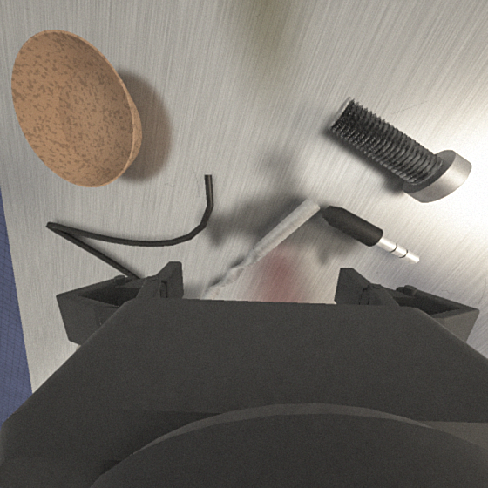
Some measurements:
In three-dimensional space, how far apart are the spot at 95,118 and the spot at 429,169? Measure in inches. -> 7.6 in.
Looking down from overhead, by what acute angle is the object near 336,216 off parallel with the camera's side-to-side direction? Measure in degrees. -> 27 deg.
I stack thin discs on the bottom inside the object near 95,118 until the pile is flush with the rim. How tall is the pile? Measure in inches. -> 0.7 in.
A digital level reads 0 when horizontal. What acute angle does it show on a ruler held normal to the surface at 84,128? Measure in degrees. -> 90 deg.
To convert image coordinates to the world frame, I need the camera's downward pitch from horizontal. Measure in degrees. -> 67 deg.
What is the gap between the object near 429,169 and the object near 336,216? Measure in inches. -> 0.9 in.
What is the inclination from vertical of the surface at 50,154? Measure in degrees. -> 25 deg.
